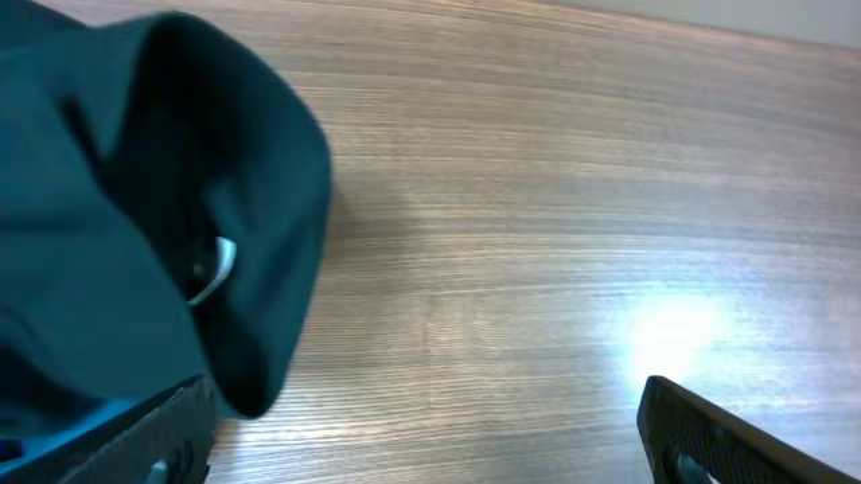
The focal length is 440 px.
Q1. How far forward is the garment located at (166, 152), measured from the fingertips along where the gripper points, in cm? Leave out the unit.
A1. 10.0

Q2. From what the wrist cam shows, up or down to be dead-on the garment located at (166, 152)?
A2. up

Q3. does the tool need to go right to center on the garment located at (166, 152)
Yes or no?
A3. no

